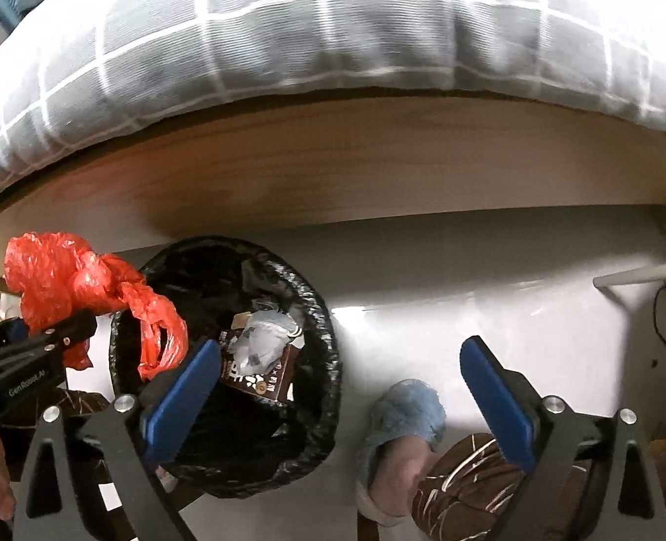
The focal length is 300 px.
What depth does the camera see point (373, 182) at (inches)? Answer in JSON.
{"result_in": 9.1}
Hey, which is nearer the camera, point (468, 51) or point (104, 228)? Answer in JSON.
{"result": "point (468, 51)"}
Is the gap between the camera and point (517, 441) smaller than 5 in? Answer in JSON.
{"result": true}
